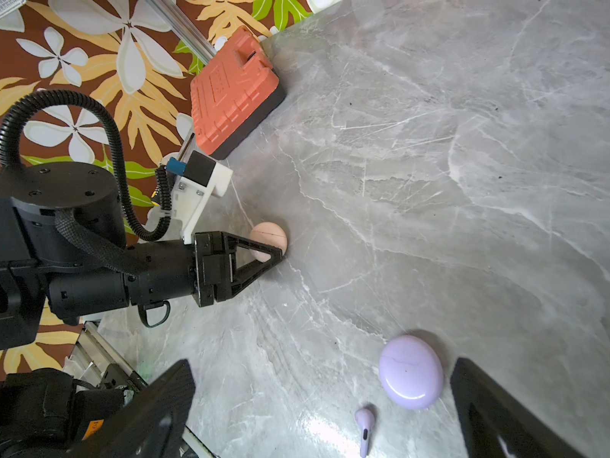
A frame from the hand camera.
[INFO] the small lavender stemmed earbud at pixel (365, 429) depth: 207mm
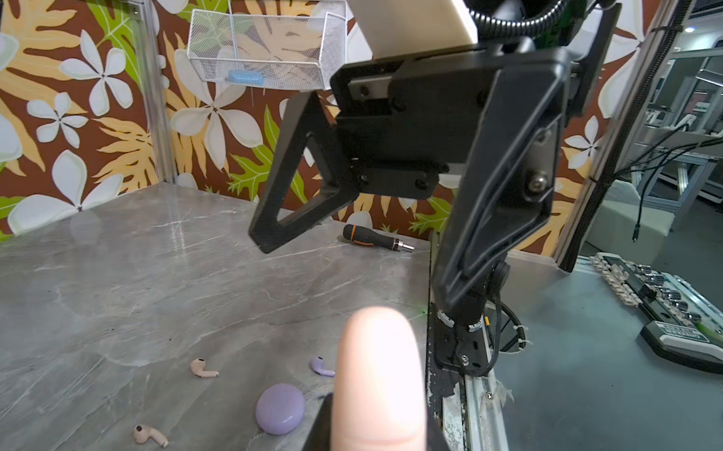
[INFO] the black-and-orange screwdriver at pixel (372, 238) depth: 652mm
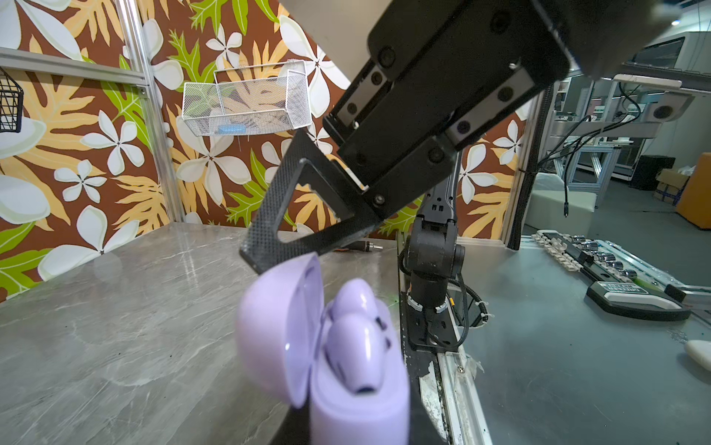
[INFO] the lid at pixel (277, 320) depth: 56mm
